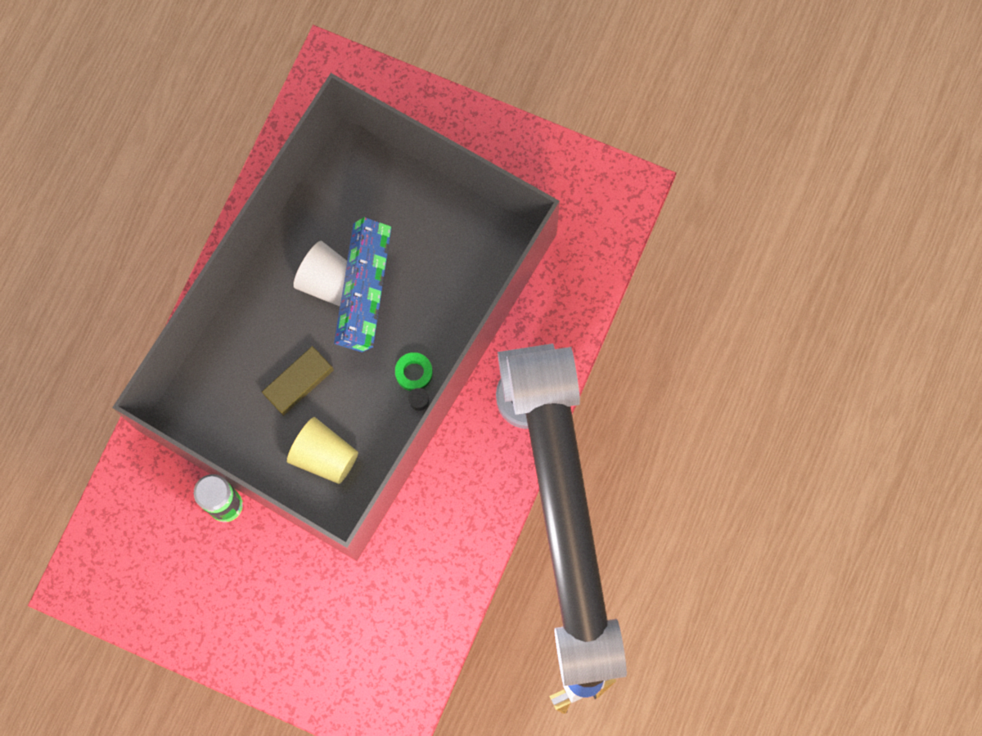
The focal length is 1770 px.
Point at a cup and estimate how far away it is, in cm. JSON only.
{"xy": [322, 452], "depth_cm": 263.9}
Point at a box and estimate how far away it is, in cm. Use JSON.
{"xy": [362, 284], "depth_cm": 265.9}
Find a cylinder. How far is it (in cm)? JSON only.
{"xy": [418, 399], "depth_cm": 270.5}
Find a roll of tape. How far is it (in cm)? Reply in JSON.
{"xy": [409, 361], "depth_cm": 272.5}
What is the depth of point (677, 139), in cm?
347.9
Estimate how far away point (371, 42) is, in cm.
353.0
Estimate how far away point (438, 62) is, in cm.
351.9
